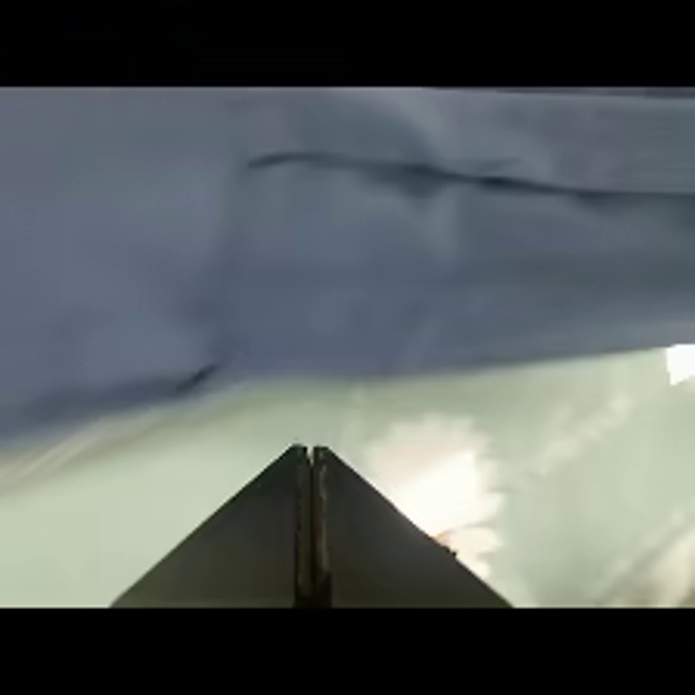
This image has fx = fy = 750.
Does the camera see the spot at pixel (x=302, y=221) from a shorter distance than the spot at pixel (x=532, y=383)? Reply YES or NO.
YES

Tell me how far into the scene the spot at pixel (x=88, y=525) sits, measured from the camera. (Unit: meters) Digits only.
0.280

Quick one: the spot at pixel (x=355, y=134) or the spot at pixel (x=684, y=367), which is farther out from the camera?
spot at pixel (x=684, y=367)

